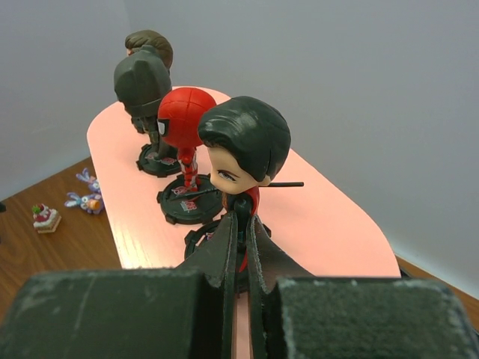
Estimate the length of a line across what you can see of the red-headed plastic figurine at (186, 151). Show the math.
Real size ≈ 10.0 cm
Opposite edges: (183, 87), (190, 224)
Apparent size = √((190 - 183)² + (224 - 87)²) = 137 px
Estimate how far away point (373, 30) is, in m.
0.46
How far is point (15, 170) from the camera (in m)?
0.80
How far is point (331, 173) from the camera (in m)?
0.66
